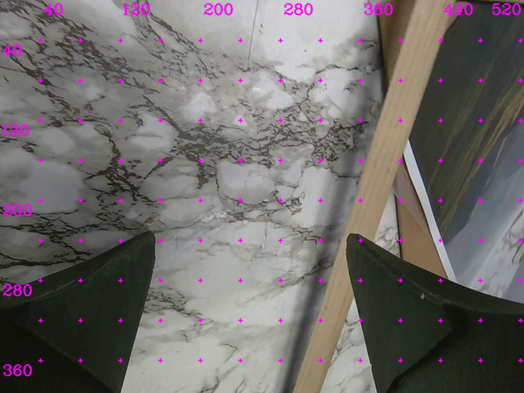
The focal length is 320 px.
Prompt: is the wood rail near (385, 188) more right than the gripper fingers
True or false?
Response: True

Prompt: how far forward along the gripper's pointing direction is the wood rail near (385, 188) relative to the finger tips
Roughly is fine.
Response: About 5 cm

